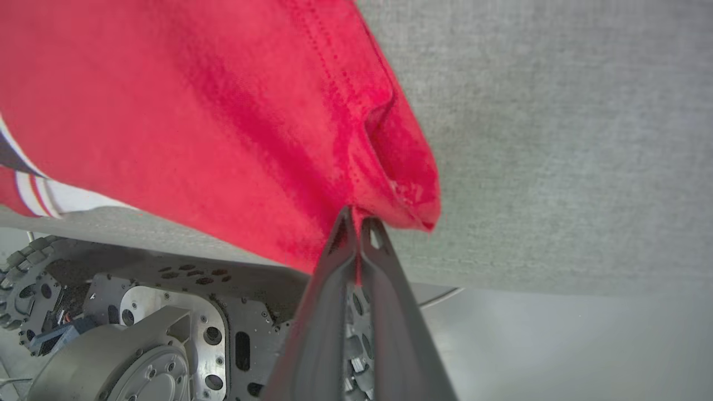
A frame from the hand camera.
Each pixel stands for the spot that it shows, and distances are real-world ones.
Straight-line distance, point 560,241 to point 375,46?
103 millimeters
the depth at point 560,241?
105 millimeters
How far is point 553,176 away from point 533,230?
22 millimeters
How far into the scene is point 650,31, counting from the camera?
78 millimeters
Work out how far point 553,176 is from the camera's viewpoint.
99 millimeters
